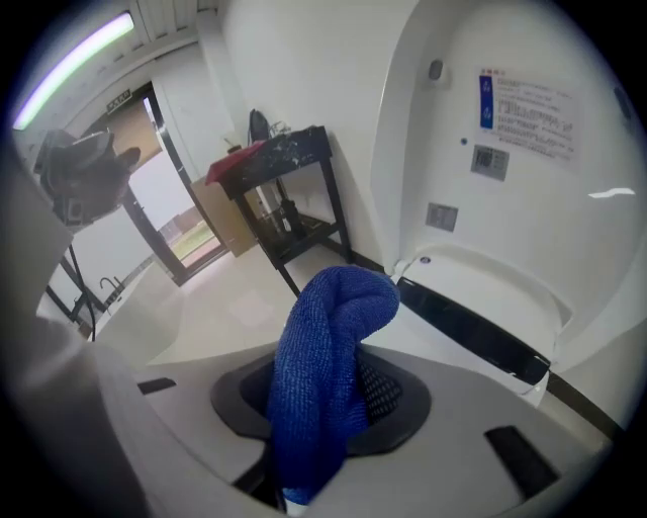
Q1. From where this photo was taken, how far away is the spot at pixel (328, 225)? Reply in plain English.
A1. The distance between the lens and the spot at pixel (328, 225) is 90.8 centimetres.

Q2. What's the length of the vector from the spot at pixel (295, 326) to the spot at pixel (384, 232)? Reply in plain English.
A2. Taking depth into account, the spot at pixel (295, 326) and the spot at pixel (384, 232) are 25.3 centimetres apart.

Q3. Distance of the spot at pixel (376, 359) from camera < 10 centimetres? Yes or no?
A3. Yes

